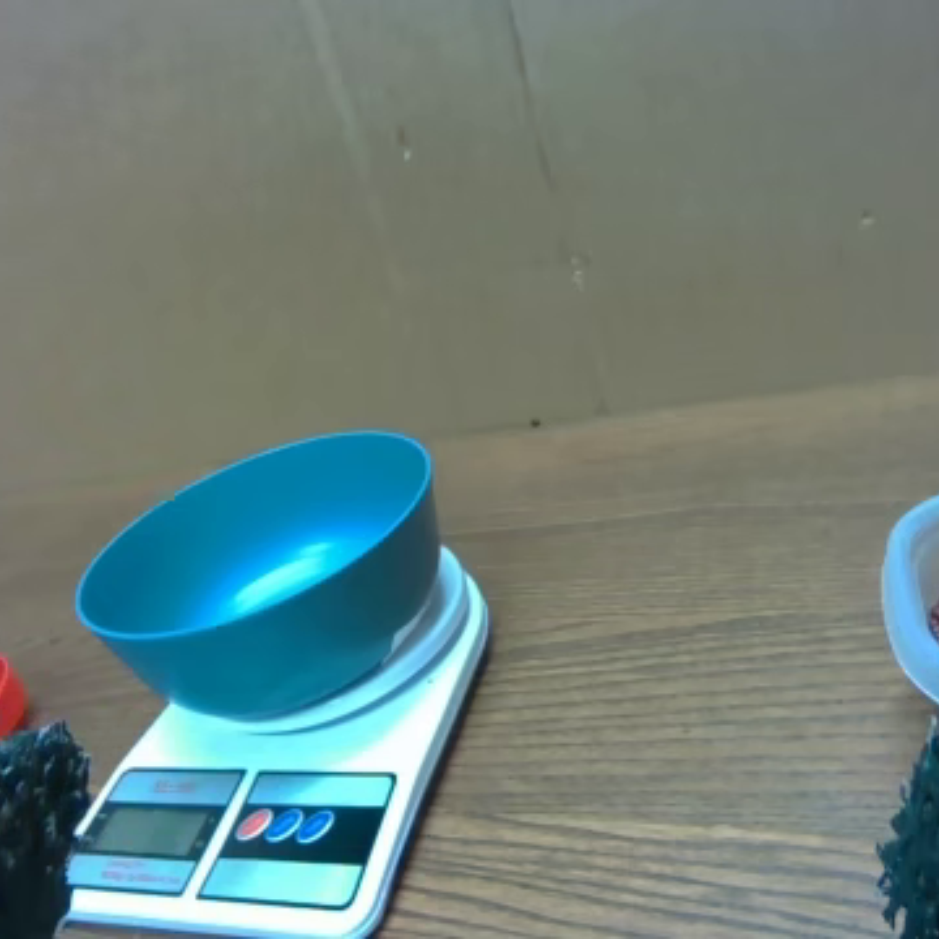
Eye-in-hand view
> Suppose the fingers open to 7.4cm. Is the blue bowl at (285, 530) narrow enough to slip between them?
No.
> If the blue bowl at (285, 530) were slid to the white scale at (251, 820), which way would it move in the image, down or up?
down
